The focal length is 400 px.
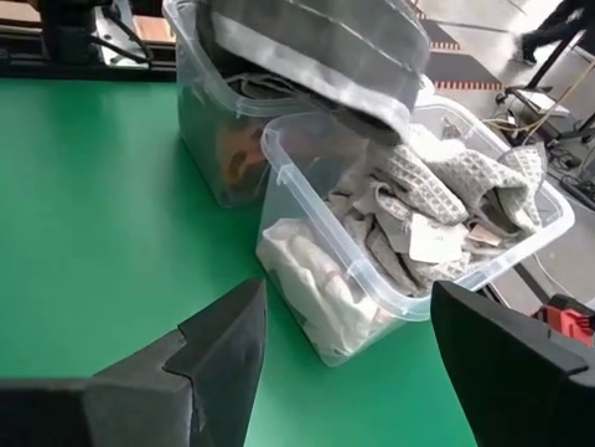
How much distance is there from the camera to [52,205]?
0.343m

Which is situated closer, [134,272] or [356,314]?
[356,314]

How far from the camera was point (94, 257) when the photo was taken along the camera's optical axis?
32.3 cm

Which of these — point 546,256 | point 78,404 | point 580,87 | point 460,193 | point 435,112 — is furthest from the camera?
point 580,87

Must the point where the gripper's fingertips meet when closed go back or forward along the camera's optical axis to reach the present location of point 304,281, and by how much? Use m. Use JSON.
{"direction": "forward", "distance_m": 0.148}

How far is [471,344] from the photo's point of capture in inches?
3.29

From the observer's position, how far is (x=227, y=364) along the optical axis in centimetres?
7.3

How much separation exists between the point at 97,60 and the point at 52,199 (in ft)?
0.613

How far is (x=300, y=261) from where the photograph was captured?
0.263 m

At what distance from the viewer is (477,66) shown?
3.204 meters

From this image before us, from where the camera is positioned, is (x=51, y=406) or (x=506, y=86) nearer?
(x=51, y=406)

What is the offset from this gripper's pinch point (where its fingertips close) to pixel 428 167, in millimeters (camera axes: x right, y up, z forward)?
(67, 54, 140)

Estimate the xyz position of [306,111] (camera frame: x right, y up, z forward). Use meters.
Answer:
(0.006, 0.074, 0.268)

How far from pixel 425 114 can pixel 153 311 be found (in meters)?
0.269

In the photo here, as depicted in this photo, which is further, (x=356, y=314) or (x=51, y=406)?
(x=356, y=314)

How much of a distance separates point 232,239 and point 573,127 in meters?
3.201

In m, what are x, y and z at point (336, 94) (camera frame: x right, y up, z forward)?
(0.023, 0.074, 0.232)

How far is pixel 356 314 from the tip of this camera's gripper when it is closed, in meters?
0.125

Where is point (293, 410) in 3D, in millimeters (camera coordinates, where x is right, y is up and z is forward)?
(-3, -132, 286)

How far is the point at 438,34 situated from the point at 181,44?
3701mm

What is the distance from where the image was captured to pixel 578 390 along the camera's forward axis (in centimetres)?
5.5

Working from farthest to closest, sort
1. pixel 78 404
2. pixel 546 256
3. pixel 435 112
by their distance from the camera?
pixel 546 256 → pixel 435 112 → pixel 78 404

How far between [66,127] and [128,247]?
0.527ft

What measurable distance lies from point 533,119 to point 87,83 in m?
2.952

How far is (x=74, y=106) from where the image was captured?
42.8 cm

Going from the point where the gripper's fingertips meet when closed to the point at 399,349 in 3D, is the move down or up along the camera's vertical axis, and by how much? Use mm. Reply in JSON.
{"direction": "down", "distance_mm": 89}

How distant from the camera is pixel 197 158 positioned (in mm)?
395
